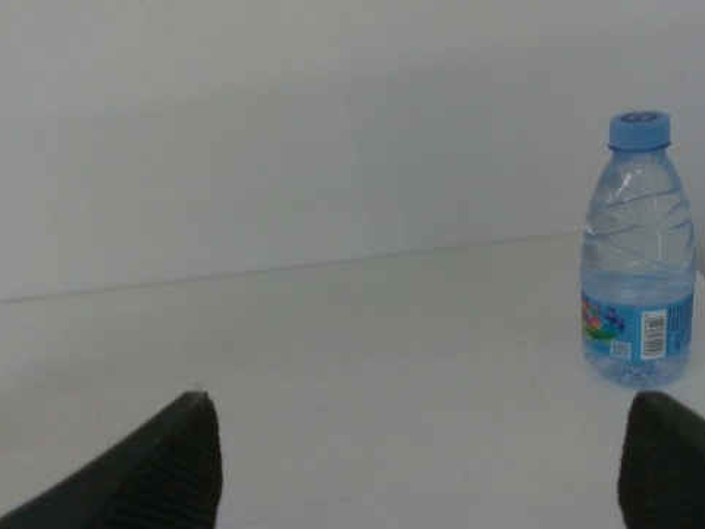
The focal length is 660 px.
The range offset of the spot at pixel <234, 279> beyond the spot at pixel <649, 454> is 55.3 cm.
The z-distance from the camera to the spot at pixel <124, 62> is 59.9 cm.
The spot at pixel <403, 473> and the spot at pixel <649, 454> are 28.5 cm apart.
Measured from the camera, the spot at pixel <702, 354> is 42.4 cm away.
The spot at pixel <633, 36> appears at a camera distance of 55.4 cm.
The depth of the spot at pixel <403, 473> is 37.5 cm.
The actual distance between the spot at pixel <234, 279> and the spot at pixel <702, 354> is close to 41.7 cm.
